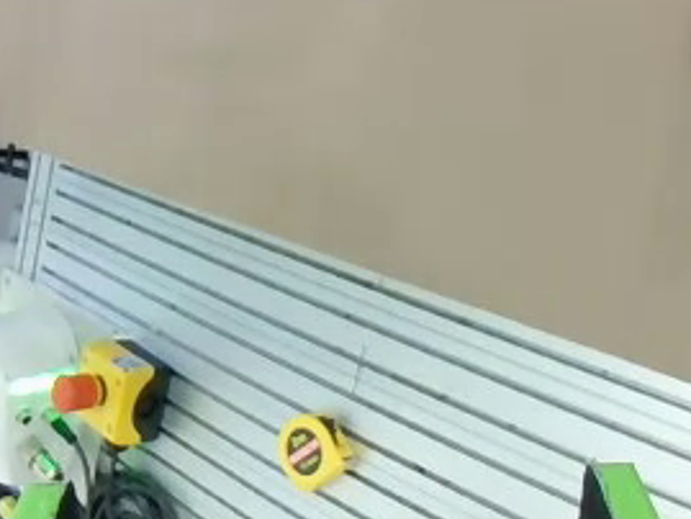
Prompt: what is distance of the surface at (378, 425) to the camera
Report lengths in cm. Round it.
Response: 73 centimeters

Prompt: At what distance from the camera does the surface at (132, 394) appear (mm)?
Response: 857 millimeters

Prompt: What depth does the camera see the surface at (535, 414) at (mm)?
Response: 639 millimeters

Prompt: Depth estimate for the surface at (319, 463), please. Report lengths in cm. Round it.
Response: 74 centimeters

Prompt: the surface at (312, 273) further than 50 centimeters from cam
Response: Yep

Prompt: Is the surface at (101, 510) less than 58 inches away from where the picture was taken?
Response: Yep

